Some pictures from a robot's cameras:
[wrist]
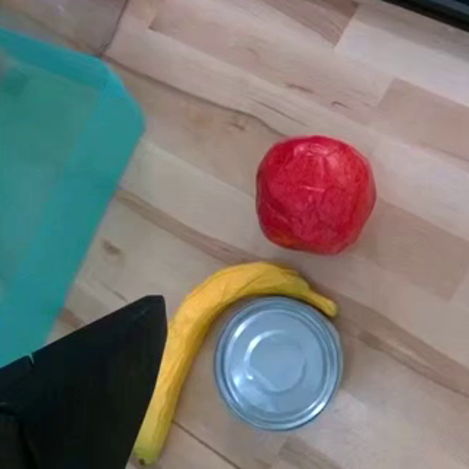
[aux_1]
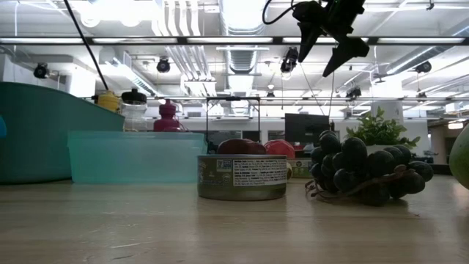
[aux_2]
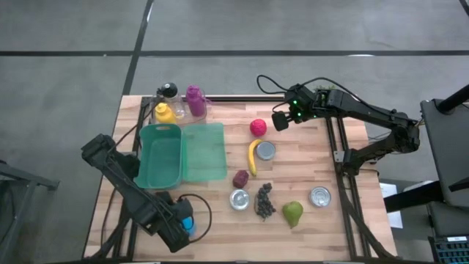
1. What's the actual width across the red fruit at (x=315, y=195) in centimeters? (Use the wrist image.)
7.4 centimetres
